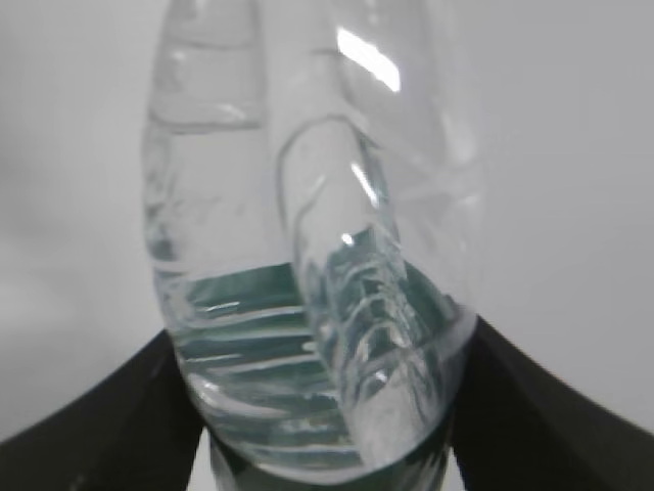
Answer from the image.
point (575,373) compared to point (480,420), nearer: point (480,420)
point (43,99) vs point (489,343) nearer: point (489,343)
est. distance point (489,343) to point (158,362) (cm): 6.2
